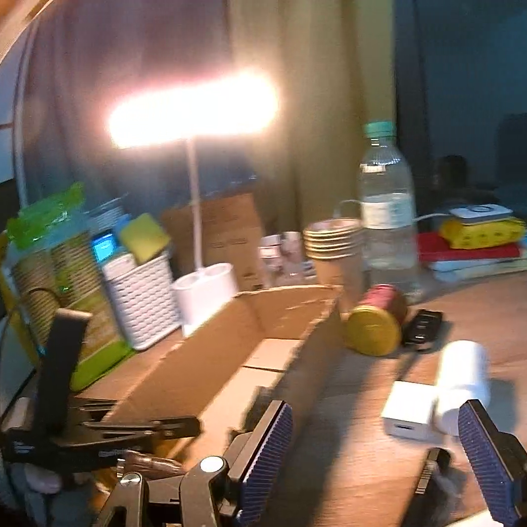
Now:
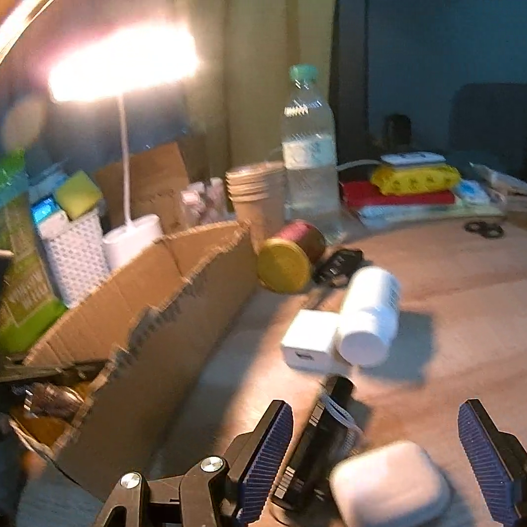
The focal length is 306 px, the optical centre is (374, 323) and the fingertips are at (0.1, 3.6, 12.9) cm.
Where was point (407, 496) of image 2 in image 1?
out of view
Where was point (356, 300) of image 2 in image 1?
[450, 374]
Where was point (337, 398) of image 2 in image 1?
[439, 468]
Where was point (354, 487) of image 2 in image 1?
out of view
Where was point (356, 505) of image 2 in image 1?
out of view
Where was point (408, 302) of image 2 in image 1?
[490, 368]
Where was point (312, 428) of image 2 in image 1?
[419, 496]
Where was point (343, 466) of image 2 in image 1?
out of view
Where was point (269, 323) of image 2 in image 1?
[361, 388]
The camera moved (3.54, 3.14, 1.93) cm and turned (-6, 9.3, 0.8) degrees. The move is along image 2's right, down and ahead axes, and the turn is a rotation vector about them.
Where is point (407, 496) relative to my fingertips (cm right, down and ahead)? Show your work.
Same point in image 1: out of view, so can't triangulate
Estimated depth ~ 12.3 cm
Right of the camera ~ 1.5 cm
Down from the camera ~ 7.9 cm
From the fingertips = (right, down, depth) - fingertips = (1.5, 7.9, 12.3) - (0.1, 3.6, 12.9) = (1.4, 4.3, -0.6) cm
Is that point where the fingertips would close? no
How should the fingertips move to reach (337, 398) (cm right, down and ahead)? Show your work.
Same point in image 1: (439, 468)
Lens distortion: too large to triangulate
Estimated depth ~ 17.4 cm
Right of the camera ~ -2.2 cm
Down from the camera ~ 4.4 cm
From the fingertips = (right, down, depth) - fingertips = (-2.2, 4.4, 17.4) - (0.1, 3.6, 12.9) = (-2.3, 0.8, 4.5) cm
Is that point where the fingertips would close? no
